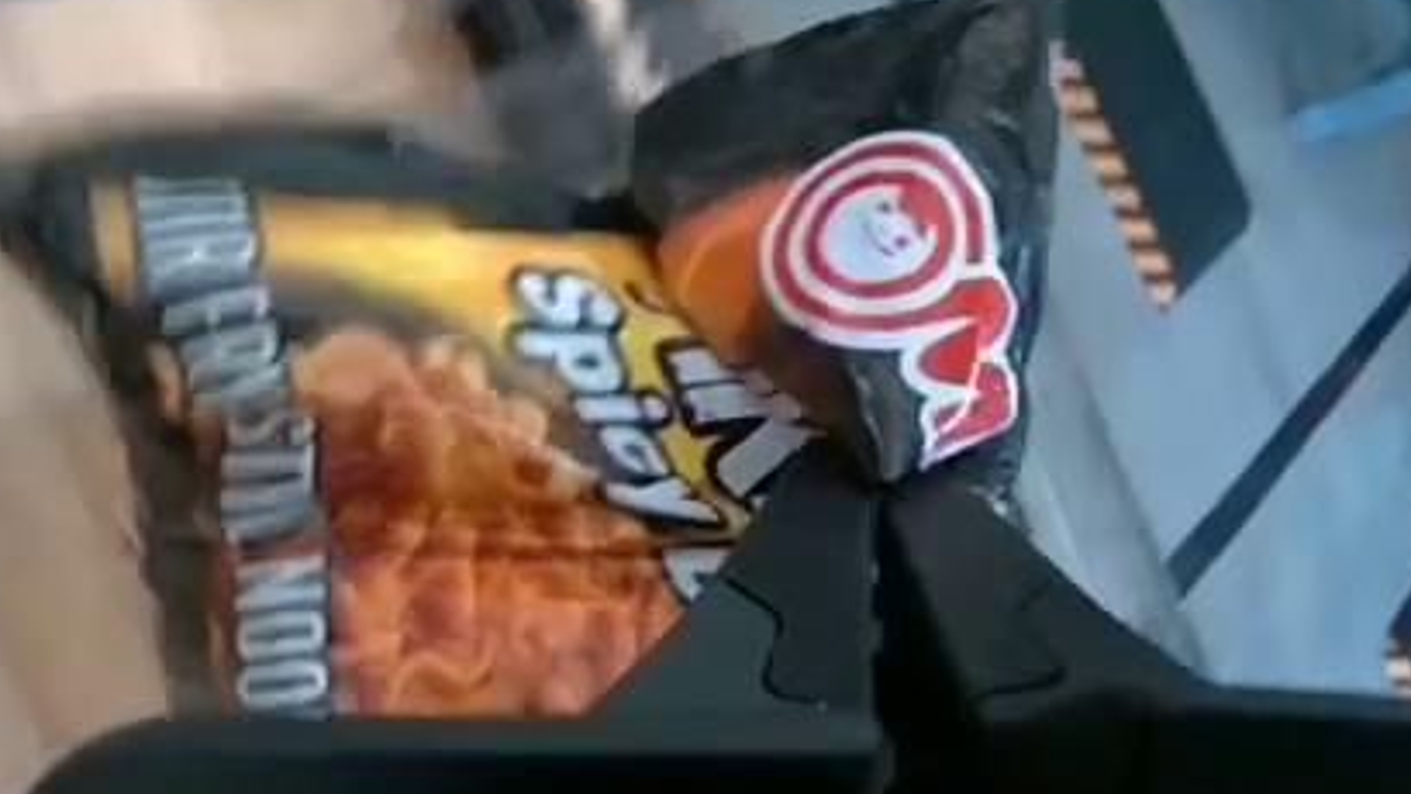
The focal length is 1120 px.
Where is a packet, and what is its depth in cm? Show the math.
Position in the image: (453, 450)
Edge pixels: (122, 419), (795, 419)
Span in pixels = 795 − 122 = 673 px
True span ≈ 6.6 cm
Depth = focal length × true span ÷ span in pixels = 1120 × 6.6 ÷ 673 = 11.0 cm
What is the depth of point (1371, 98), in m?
2.55
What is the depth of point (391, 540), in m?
0.11
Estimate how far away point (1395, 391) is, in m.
2.65
